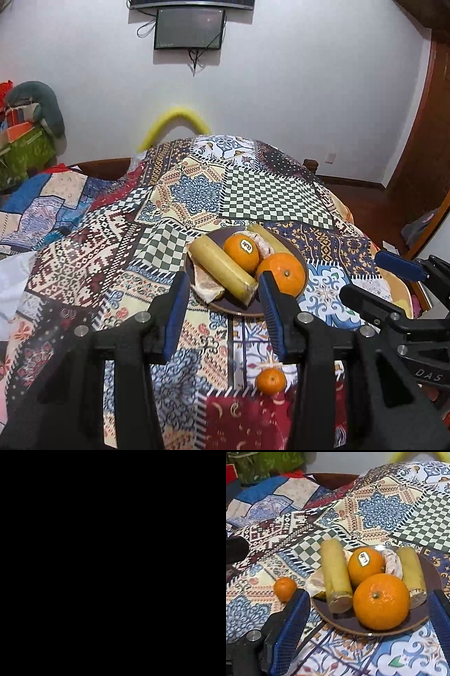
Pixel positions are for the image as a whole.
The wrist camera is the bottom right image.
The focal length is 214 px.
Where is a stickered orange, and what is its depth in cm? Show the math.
Pixel: (366, 567)
Edge pixels: (348, 572), (381, 554)
Size in the image = sqrt((381 - 348)^2 + (572 - 554)^2) = 38 px
True size: about 5.1 cm
Distance from the camera = focal length * true size / size in the image = 214 * 5.1 / 38 = 28.7 cm
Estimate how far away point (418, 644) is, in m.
0.227
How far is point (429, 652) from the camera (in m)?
0.217
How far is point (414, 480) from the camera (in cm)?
55.0
